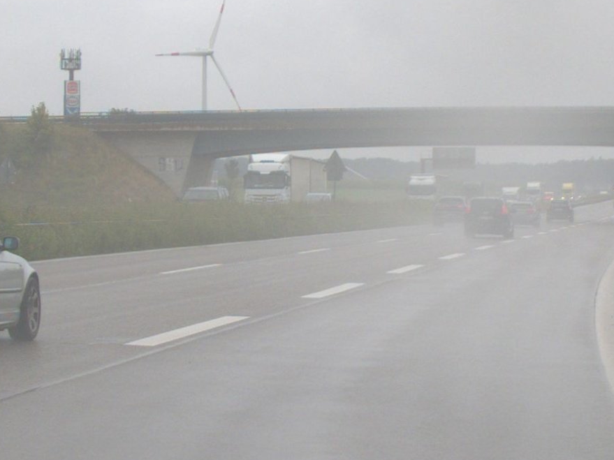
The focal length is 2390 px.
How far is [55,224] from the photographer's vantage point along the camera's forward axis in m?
52.0

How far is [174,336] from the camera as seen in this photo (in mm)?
23856

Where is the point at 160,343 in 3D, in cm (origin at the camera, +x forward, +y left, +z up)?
(2269, 140, -107)

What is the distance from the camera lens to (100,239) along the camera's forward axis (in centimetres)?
5550

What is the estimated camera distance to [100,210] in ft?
194

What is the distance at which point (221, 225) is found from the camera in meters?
70.7

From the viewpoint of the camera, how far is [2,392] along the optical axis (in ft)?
56.0

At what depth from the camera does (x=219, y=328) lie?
25319 millimetres

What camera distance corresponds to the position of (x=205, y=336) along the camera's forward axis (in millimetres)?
24197

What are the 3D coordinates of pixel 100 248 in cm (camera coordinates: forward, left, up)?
(5515, 476, -41)

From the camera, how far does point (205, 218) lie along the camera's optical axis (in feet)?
226

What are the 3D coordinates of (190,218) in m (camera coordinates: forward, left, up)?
(67.04, 3.26, 0.33)
